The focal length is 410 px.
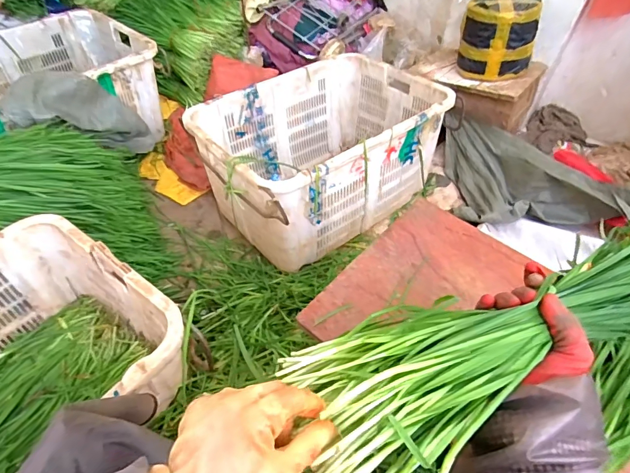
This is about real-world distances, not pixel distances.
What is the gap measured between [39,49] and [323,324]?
1578 mm

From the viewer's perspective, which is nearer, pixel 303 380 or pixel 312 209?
pixel 303 380

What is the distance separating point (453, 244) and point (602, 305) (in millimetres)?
392

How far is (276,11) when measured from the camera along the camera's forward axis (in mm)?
1710

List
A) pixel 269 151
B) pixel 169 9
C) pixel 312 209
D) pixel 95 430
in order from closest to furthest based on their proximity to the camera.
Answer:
pixel 95 430
pixel 312 209
pixel 269 151
pixel 169 9

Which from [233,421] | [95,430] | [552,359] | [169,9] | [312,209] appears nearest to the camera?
[233,421]

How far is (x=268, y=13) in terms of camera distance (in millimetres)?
1688

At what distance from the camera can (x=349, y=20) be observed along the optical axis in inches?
67.06

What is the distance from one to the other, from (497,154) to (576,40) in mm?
625

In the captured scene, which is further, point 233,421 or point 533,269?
point 533,269

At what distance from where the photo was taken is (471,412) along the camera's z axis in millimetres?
356

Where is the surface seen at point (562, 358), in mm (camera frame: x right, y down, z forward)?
(218, 107, 360)

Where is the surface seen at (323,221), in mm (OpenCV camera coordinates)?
(22, -39, 1088)

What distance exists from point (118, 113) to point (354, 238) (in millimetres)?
861

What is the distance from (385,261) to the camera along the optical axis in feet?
2.378

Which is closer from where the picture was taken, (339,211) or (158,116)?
(339,211)

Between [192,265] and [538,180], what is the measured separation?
1116 mm

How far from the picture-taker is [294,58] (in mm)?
1681

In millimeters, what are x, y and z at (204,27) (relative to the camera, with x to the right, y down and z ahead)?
(-451, -854, 1671)

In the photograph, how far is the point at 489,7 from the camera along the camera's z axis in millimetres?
1297

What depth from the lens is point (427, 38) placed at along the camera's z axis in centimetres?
193.8

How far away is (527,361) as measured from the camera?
36.2 centimetres

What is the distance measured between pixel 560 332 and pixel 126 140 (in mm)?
1382
